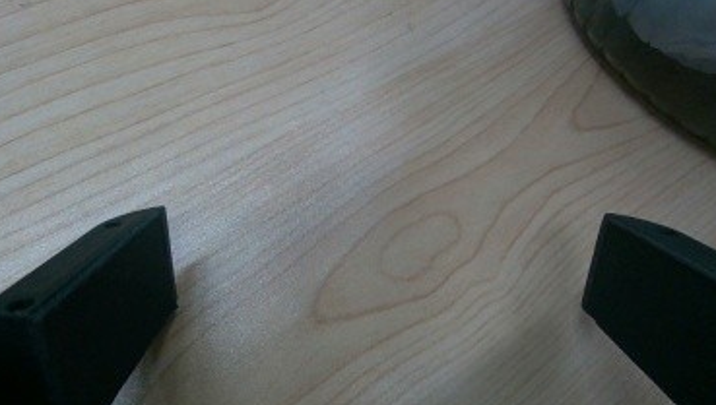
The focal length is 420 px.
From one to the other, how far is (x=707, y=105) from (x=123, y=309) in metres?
0.16

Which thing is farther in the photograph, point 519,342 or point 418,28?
point 418,28

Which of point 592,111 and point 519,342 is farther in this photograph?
point 592,111

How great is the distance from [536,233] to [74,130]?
12.5 cm

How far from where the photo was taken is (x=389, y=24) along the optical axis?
14.2 centimetres

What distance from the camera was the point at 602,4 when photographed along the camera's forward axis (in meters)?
0.14

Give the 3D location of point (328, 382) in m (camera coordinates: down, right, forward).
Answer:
(0.039, -0.006, 0.089)

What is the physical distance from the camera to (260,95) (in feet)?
0.40

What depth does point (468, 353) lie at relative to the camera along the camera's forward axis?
95 mm

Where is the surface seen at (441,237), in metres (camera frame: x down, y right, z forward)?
(0.009, 0.021, 0.107)

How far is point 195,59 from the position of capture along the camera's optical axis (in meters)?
0.12

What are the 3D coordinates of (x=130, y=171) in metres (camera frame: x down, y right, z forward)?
(-0.008, -0.059, 0.106)

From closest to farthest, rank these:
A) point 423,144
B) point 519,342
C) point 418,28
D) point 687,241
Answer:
point 687,241
point 519,342
point 423,144
point 418,28

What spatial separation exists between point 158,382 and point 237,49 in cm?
9.6

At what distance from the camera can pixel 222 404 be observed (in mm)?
85

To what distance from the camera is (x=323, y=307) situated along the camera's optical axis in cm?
9.6

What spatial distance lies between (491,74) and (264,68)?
0.233 feet

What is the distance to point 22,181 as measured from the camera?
0.10 m

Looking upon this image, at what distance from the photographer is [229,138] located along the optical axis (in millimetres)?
114

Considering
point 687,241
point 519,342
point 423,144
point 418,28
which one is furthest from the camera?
point 418,28

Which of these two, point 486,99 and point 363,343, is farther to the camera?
point 486,99

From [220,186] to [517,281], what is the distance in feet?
0.26
